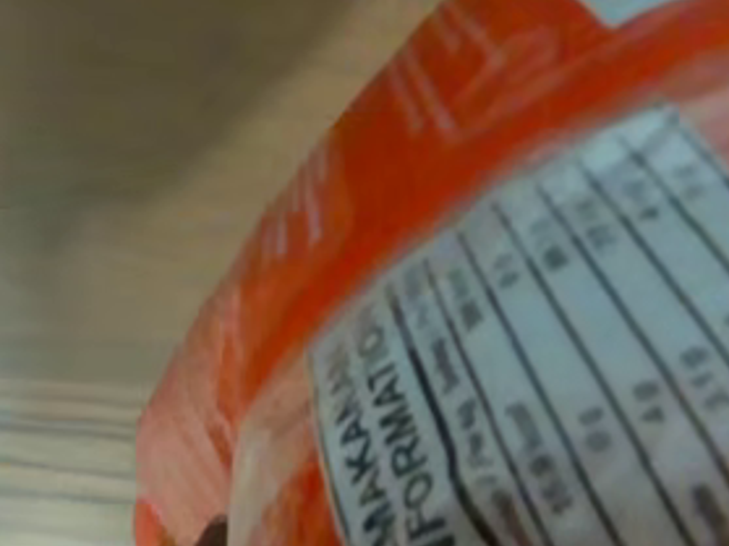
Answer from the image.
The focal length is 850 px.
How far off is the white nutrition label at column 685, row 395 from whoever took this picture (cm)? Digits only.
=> 6
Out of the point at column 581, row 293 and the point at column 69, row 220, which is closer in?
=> point at column 581, row 293
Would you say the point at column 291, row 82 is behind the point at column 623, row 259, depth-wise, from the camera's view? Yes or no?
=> yes
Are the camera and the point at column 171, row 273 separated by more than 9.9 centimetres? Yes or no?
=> yes
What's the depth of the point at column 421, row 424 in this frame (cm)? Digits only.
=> 6
